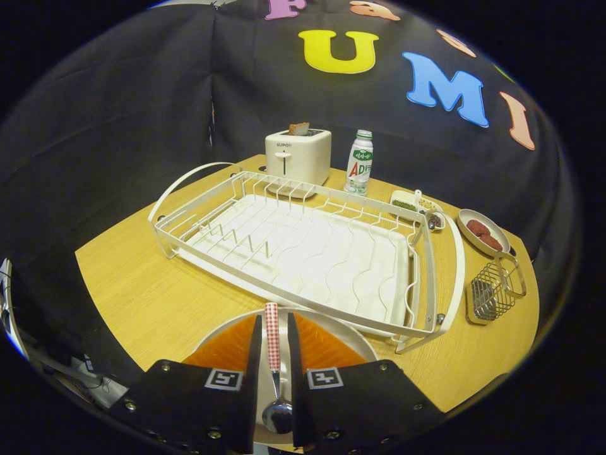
### Tell me the distance from the viewpoint to the dish rack at x=311, y=253. [centimetres] Roughly is fine.
Maybe 33 cm.

### What is the distance between the camera and the green-labelled bottle at x=359, y=163 in centimetres? Roughly is fine.
45 cm, roughly.

### I'd like the distance from the camera to the white toaster at x=298, y=156. [centimetres] Roughly is fine.
About 41 cm.

